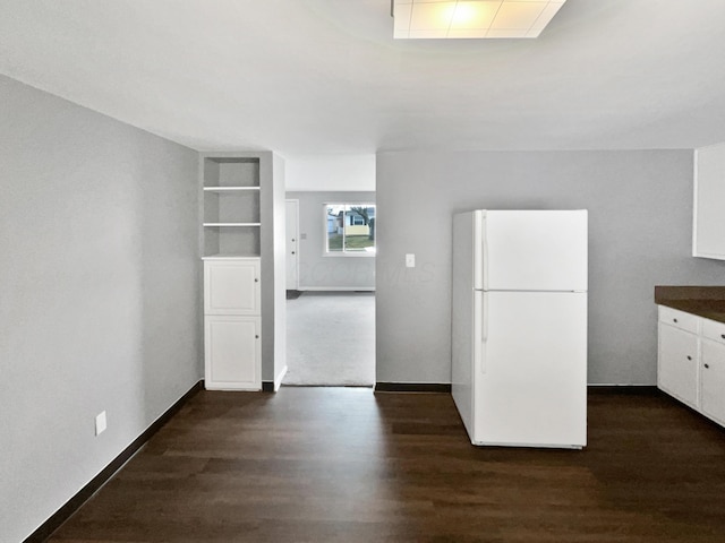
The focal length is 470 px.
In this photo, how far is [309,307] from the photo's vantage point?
853 centimetres

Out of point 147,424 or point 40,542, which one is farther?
point 147,424

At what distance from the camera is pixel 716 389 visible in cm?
342

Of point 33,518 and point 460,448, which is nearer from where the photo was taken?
point 33,518

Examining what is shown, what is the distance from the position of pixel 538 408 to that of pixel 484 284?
920 mm

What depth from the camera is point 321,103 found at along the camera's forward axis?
100 inches

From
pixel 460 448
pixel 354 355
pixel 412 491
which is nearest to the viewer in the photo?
pixel 412 491

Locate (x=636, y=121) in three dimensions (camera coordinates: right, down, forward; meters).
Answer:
(1.74, -0.96, 2.99)

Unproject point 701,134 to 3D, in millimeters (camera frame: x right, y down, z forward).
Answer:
(2458, -997, 3400)

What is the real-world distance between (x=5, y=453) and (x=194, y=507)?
37.5 inches

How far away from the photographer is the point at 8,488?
208cm

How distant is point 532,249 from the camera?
314 cm

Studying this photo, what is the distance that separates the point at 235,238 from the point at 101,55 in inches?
112

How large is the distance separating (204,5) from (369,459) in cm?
267

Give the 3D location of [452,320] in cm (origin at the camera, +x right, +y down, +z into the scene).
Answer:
(81, 44, 421)

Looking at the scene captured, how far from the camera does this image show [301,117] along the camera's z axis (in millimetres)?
2852

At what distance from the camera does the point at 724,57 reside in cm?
187

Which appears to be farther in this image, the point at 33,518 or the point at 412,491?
the point at 412,491

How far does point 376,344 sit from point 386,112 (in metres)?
2.24

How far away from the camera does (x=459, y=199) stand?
4.20m

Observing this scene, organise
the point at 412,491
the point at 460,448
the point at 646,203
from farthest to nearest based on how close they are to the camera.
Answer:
the point at 646,203 → the point at 460,448 → the point at 412,491

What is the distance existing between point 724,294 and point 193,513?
448 centimetres

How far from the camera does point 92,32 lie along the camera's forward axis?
162 cm
